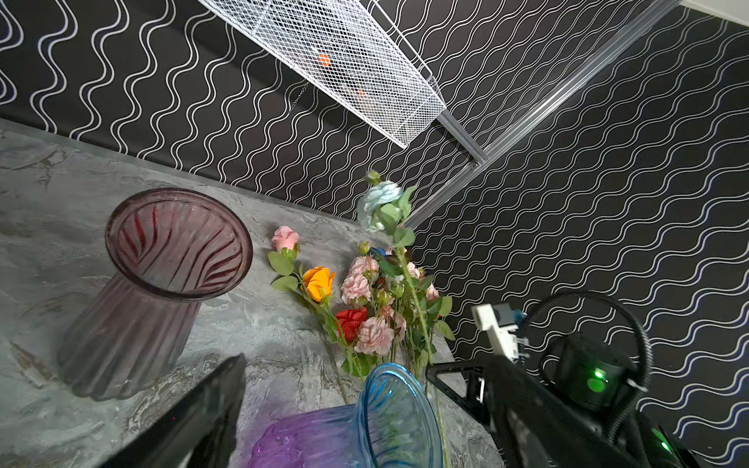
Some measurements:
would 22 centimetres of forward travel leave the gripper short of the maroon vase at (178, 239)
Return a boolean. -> False
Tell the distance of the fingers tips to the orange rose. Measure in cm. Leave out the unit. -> 43.9
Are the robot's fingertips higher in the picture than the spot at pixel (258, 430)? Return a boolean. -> True
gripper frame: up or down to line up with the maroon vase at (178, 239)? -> down
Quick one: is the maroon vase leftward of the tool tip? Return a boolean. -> True
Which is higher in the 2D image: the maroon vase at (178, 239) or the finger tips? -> The maroon vase at (178, 239)
